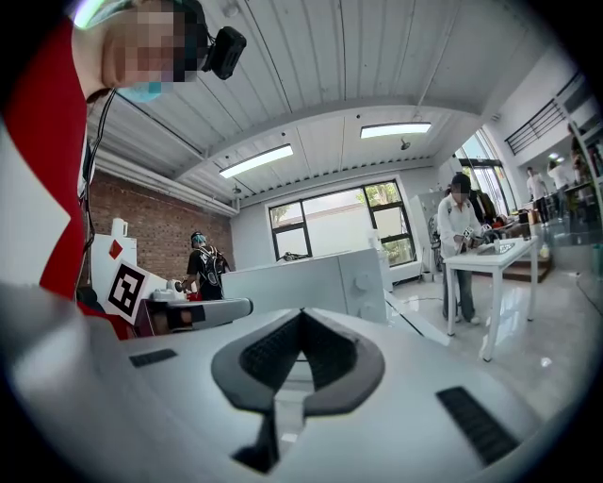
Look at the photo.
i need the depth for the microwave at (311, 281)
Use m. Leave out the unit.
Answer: 0.34
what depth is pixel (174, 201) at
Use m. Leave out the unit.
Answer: 2.16
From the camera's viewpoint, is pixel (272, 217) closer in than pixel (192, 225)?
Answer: No
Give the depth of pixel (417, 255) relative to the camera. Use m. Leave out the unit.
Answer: 2.87
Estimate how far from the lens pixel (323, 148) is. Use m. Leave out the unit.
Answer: 2.33
